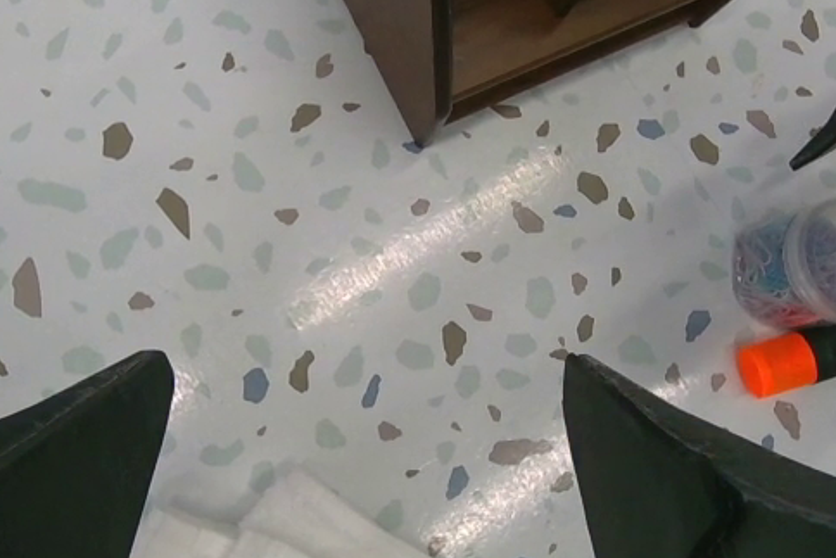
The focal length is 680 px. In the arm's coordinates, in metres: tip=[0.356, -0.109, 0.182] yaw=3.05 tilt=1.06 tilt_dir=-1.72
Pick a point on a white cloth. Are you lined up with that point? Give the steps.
White cloth: pixel (299, 512)
Where the gripper would land if lowered straight down: (339, 386)
Error right in the image ≈ -0.016 m
Error up in the image ≈ -0.053 m
Image right, in the arm's axes = (cos(yaw), sin(yaw)) = (cos(3.05), sin(3.05)) = (-0.996, 0.091)
Image up, in the arm's axes = (-sin(yaw), cos(yaw)) = (-0.091, -0.996)
Move = error right × image right + error up × image up = -0.016 × (-0.996, 0.091) + (-0.053) × (-0.091, -0.996) = (0.021, 0.051) m
Goal = tip + move = (0.356, -0.109) + (0.021, 0.051) = (0.377, -0.058) m
Distance to move = √(0.021² + 0.051²) = 0.055 m
Lined up (within 0.02 m)? 0.055 ≥ 0.02, so no
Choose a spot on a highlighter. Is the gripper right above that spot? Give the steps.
Highlighter: pixel (817, 353)
Where the gripper would land if lowered straight down: (339, 386)
Error right in the image ≈ 0.239 m
Error up in the image ≈ 0.015 m
Image right, in the arm's axes = (cos(yaw), sin(yaw)) = (cos(3.05), sin(3.05)) = (-0.996, 0.091)
Image up, in the arm's axes = (-sin(yaw), cos(yaw)) = (-0.091, -0.996)
Move = error right × image right + error up × image up = 0.239 × (-0.996, 0.091) + 0.015 × (-0.091, -0.996) = (-0.239, 0.007) m
Goal = tip + move = (0.356, -0.109) + (-0.239, 0.007) = (0.117, -0.102) m
Distance to move = √((-0.239)² + 0.007²) = 0.239 m
Lined up (within 0.02 m)? 0.239 ≥ 0.02, so no
